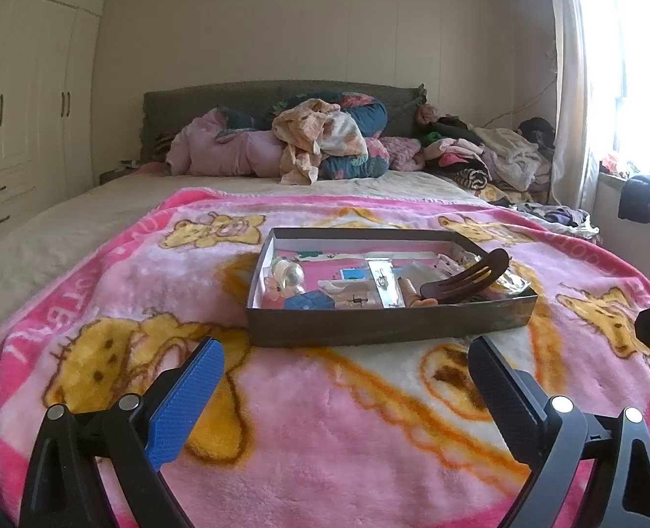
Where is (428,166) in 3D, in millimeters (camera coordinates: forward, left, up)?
(1752, -653, 622)

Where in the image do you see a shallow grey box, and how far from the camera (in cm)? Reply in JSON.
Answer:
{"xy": [393, 326], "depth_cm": 25.6}

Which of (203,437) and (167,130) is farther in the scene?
(167,130)

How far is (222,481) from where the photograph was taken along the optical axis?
136 mm

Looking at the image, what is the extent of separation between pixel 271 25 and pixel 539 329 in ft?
8.295

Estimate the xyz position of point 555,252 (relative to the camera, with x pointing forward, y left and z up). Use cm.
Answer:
(48.7, -47.5, 2.1)

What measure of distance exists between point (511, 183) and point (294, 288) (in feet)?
5.740

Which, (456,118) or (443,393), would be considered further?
(456,118)

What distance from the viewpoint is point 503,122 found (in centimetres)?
201.2

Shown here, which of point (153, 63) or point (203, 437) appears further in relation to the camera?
point (153, 63)

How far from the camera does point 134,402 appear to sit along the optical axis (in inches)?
2.60

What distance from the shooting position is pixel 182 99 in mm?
1806

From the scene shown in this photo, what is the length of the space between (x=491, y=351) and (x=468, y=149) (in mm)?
1809

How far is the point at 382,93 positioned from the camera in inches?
75.25

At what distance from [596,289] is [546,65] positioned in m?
2.184

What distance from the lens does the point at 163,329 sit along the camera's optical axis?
259mm

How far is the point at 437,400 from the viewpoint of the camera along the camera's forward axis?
19.7 centimetres

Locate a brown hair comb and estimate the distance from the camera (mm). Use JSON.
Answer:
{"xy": [466, 280], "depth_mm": 297}

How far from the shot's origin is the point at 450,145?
61.54 inches

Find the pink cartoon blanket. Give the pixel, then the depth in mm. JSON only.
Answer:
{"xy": [320, 436], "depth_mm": 173}
